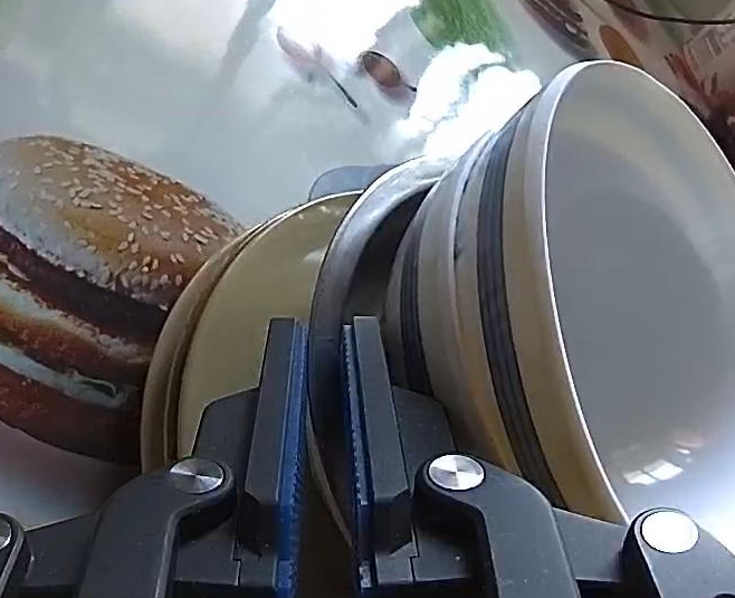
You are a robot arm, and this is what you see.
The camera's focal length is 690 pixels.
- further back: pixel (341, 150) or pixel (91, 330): pixel (341, 150)
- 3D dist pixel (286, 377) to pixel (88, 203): 10 centimetres
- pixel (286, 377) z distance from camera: 10 centimetres
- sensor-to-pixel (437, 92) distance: 29 centimetres
